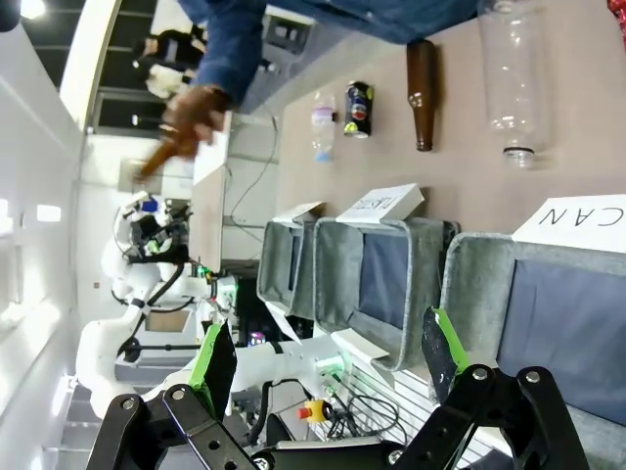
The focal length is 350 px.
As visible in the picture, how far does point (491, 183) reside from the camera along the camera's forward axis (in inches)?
17.78

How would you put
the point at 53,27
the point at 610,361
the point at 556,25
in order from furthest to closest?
the point at 53,27, the point at 556,25, the point at 610,361

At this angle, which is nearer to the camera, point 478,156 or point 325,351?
point 478,156

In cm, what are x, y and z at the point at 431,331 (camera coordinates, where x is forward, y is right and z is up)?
(13.4, 4.7, -3.6)

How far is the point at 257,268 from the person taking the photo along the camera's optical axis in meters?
2.356

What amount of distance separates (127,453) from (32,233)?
163.37 inches

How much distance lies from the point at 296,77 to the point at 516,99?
304.7 cm

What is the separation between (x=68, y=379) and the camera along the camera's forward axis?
3939mm

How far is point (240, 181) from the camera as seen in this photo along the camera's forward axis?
305.5 centimetres

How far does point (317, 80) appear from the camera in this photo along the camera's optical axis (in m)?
2.755

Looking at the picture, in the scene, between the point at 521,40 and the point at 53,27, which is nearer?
the point at 521,40

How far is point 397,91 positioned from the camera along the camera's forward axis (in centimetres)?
63.2

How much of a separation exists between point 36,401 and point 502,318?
4.048m

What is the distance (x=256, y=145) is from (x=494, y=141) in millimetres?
3066

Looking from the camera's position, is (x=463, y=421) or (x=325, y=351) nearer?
(x=463, y=421)

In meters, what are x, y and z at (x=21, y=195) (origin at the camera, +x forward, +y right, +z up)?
(2.594, -2.836, 0.446)

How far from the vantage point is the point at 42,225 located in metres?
3.315

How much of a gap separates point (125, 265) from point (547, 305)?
944mm

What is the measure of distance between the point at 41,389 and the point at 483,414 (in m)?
4.303

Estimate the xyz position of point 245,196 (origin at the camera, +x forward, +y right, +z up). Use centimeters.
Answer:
(308.1, -59.4, 39.6)

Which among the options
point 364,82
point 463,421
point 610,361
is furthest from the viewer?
point 364,82

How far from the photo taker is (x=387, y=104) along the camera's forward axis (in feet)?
2.166

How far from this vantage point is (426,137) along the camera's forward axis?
0.530 meters
